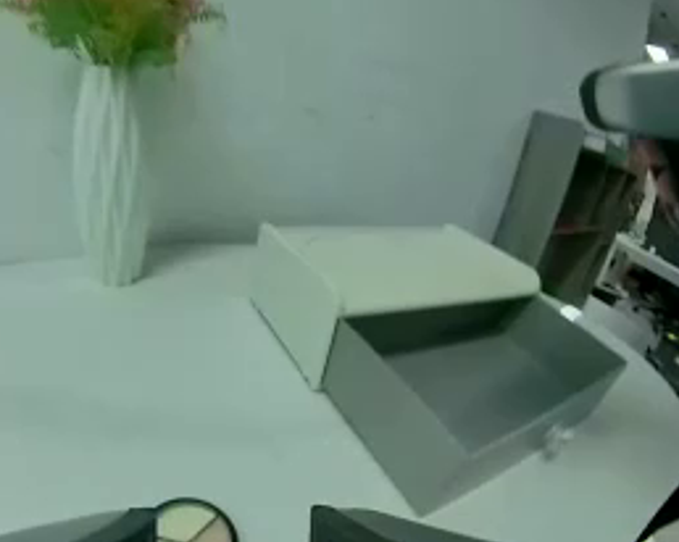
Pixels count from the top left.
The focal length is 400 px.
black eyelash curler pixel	Can't see any black eyelash curler
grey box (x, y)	<398, 274>
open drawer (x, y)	<438, 427>
